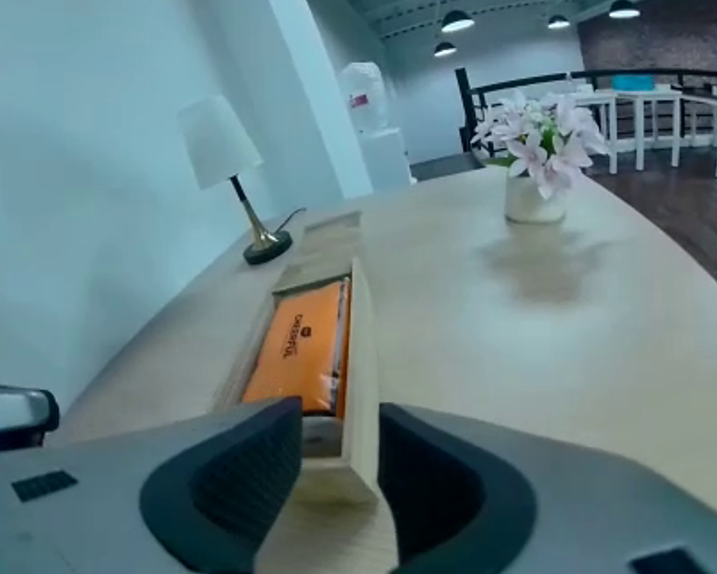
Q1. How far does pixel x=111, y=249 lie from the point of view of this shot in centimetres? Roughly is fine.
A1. roughly 49 cm

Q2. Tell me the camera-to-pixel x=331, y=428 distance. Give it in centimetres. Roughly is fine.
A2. roughly 16 cm

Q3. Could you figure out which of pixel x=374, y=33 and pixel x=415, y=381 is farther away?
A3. pixel x=374, y=33

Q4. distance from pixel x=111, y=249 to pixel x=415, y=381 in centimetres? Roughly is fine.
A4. roughly 69 cm

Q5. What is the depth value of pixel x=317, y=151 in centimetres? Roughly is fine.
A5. roughly 104 cm

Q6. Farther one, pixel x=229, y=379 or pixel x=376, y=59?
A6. pixel x=376, y=59

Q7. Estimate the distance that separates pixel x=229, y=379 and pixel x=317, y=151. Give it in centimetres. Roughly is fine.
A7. roughly 106 cm

